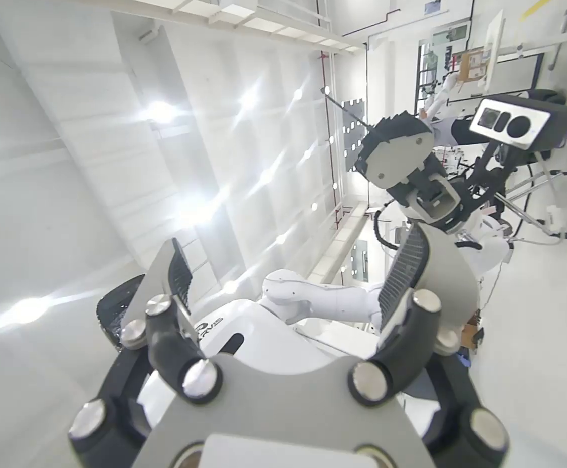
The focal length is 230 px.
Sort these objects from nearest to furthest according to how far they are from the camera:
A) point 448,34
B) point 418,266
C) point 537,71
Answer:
1. point 418,266
2. point 537,71
3. point 448,34

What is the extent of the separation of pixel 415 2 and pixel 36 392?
879.6cm

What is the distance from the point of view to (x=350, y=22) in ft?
17.483

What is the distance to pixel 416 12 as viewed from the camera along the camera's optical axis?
451.8 centimetres

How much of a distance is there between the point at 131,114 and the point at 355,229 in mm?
6289

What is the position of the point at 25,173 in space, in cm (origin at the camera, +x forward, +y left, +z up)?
(219.5, 249.2, 59.3)

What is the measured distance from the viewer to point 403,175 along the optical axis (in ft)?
0.695

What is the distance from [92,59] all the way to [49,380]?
342.8 cm

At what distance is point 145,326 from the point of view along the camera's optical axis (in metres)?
0.083

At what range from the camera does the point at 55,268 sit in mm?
2461

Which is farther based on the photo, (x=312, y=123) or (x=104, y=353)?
(x=312, y=123)

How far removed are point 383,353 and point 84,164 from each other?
3.084 metres

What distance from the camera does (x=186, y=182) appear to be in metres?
3.511

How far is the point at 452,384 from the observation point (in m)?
0.071

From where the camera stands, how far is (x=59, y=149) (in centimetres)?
235.4

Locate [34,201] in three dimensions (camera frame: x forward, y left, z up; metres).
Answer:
(2.279, 2.478, 0.332)

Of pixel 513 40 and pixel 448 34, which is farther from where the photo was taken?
pixel 448 34

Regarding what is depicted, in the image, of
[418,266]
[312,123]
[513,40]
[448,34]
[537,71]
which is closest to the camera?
[418,266]

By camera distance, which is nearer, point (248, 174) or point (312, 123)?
point (248, 174)

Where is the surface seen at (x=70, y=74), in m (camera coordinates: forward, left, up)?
(2.071, 2.000, 1.507)

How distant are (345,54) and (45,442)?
912.9cm

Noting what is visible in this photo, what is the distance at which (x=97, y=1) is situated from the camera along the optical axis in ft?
6.353

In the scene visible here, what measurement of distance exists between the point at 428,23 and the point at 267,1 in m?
3.535
